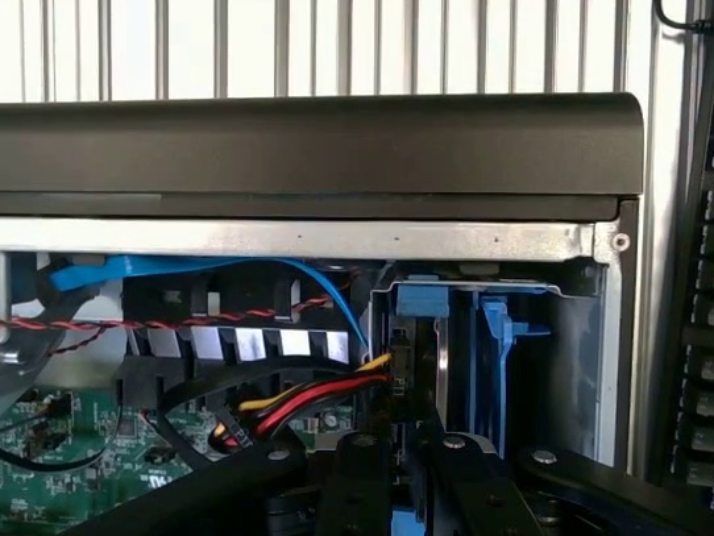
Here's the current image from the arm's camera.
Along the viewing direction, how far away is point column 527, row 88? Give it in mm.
314 mm.
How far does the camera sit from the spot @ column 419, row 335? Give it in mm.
170 mm.
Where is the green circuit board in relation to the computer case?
The green circuit board is inside the open computer case.
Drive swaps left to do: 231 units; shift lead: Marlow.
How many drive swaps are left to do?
There are 231 units left to do.
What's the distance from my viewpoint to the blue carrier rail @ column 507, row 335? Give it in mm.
177 mm.
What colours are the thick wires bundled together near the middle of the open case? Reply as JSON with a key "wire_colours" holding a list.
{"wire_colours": ["yellow", "red", "black"]}
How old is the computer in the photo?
Can't tell from the photo.
